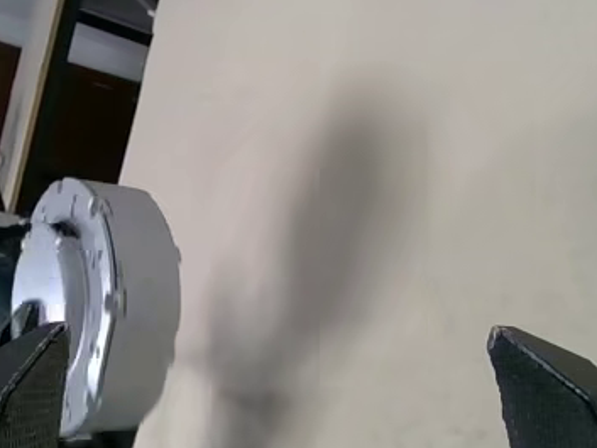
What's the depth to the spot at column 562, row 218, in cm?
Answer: 19.1 cm
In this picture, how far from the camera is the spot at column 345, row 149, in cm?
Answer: 29.1 cm
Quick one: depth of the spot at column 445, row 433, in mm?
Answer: 209 mm
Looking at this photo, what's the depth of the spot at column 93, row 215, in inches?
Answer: 7.9 in
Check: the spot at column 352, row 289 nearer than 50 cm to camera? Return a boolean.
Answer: True
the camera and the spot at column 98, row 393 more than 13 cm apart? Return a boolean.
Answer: True
